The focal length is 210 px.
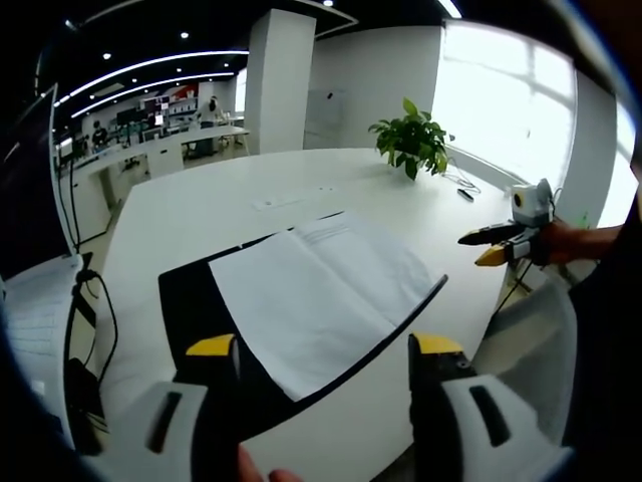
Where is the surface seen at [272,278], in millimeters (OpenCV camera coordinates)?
(-86, 63, 346)

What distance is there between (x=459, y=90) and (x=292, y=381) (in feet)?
9.181

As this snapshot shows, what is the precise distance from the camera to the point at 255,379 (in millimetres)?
208

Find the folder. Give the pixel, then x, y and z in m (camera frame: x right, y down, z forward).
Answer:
(302, 302), at (-0.032, 0.094, 0.312)

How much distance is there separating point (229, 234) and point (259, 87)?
104.91 inches

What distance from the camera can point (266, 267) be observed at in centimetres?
36.6

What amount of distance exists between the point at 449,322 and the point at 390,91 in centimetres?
289.0

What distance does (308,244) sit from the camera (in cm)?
42.4

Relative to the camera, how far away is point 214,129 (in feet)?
7.482

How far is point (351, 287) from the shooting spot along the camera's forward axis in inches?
13.46

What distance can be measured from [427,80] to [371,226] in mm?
2537

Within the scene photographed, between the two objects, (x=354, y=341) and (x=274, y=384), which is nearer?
(x=274, y=384)

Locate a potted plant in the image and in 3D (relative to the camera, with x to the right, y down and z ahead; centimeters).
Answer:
[411,141], at (38.8, -43.9, 79.9)

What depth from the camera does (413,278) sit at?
0.361 metres

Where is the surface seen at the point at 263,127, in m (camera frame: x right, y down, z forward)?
(-0.803, -1.520, 2.454)

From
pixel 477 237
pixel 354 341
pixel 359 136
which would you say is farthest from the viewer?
pixel 359 136

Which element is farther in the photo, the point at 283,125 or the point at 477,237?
the point at 283,125

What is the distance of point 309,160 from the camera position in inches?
39.68

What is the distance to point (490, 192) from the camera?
113.1 cm
